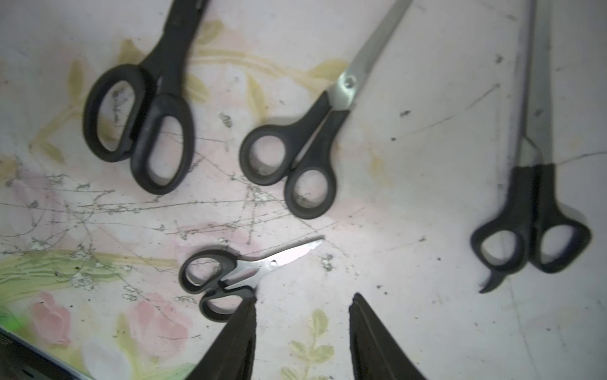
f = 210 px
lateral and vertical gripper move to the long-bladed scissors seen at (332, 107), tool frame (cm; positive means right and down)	1.6, -7.2
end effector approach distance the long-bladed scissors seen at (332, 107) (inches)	2.3
